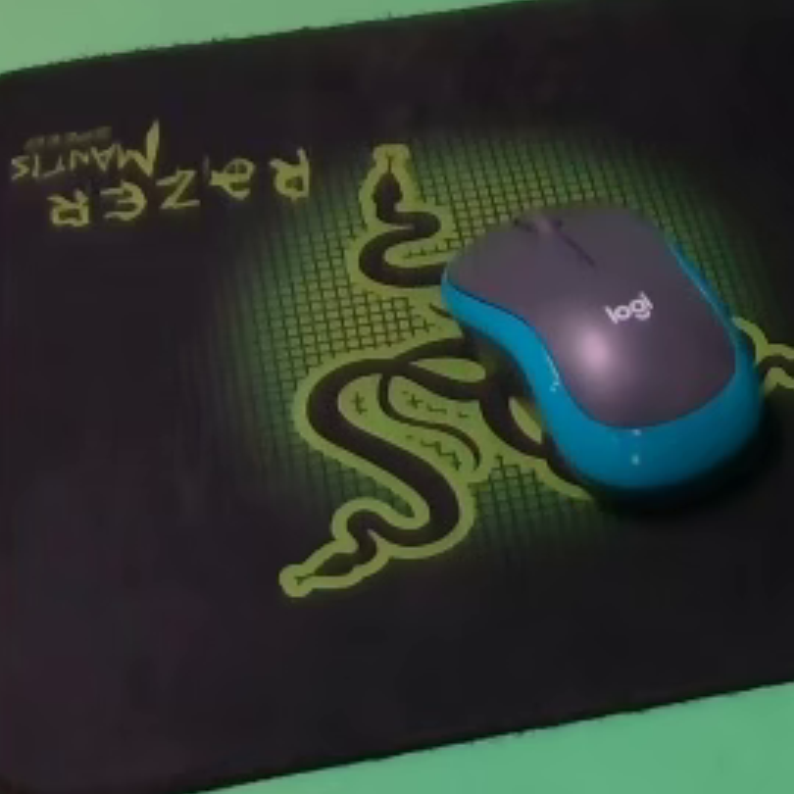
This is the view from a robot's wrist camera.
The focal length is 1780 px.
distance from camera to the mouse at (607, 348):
41.6 cm
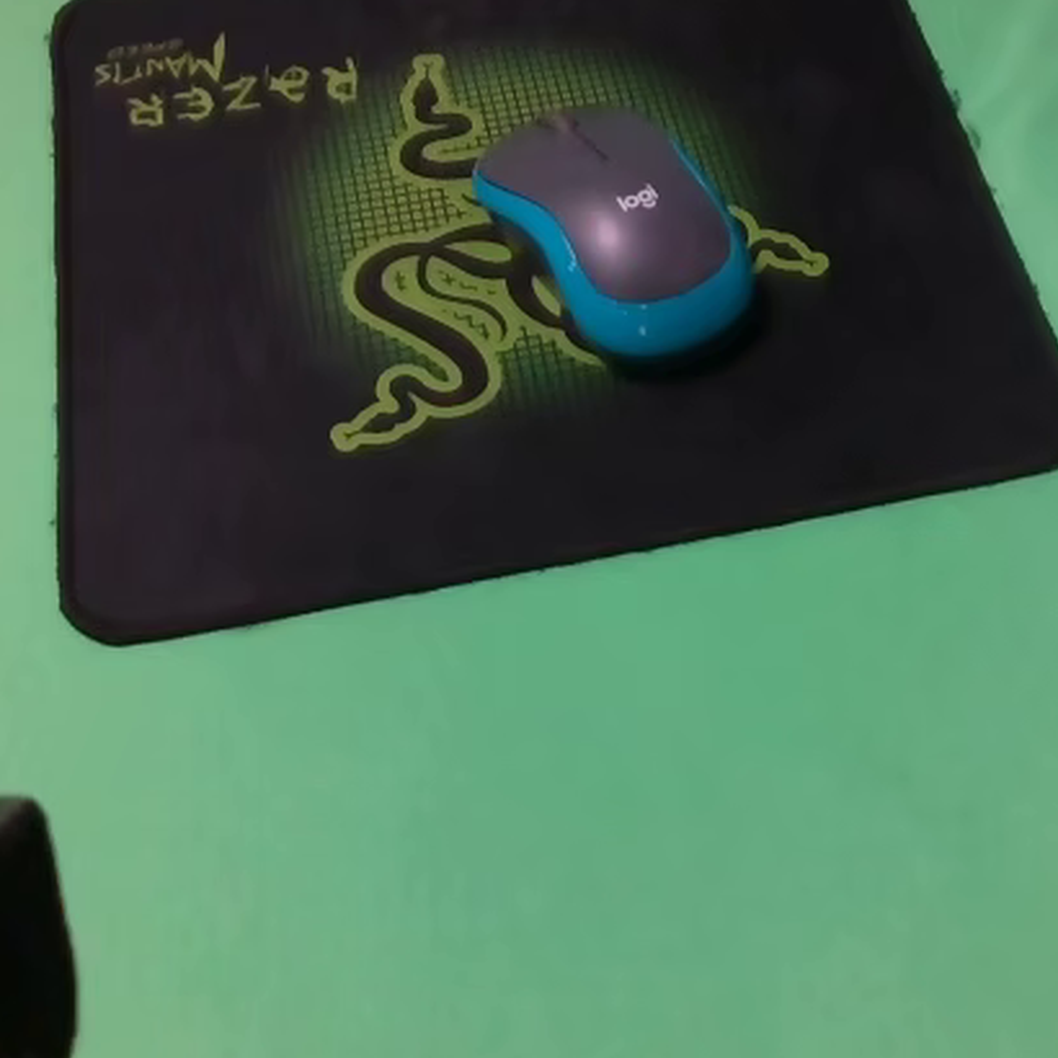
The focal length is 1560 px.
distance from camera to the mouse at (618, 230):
41.7 cm
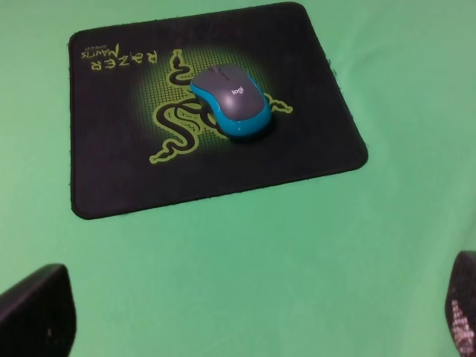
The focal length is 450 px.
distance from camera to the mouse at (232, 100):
41.7 cm
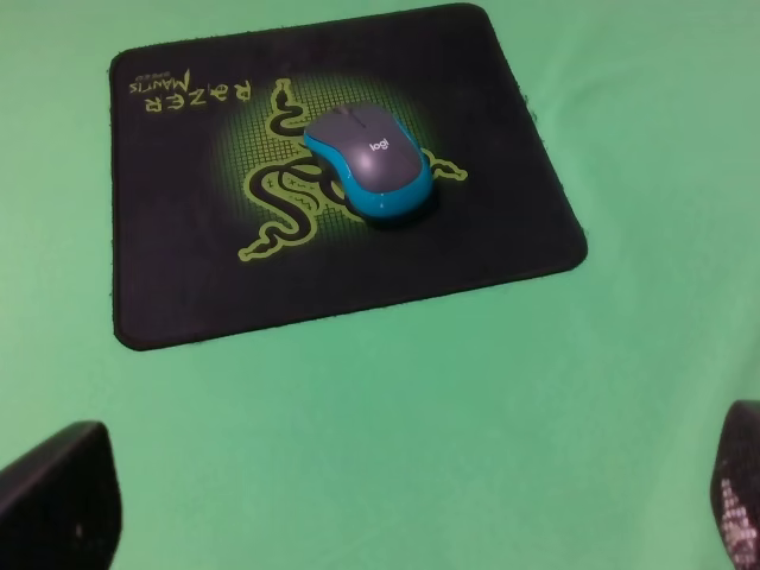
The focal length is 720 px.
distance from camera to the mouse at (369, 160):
41.7 cm
